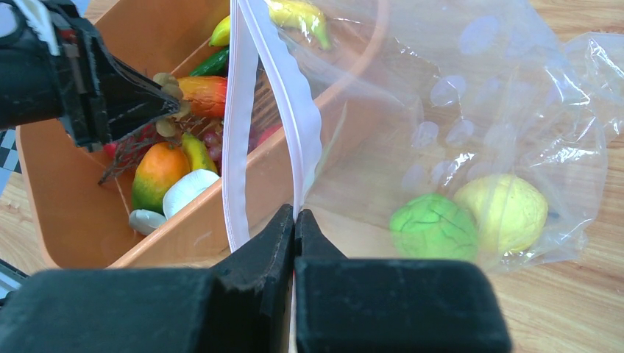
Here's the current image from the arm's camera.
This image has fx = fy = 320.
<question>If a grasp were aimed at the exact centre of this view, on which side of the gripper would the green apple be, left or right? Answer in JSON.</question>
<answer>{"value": "right"}</answer>
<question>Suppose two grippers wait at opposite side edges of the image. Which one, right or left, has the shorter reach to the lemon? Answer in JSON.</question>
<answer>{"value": "right"}</answer>
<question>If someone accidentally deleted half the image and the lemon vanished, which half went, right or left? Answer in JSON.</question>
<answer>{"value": "right"}</answer>
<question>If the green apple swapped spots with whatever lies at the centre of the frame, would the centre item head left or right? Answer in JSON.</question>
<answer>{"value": "right"}</answer>
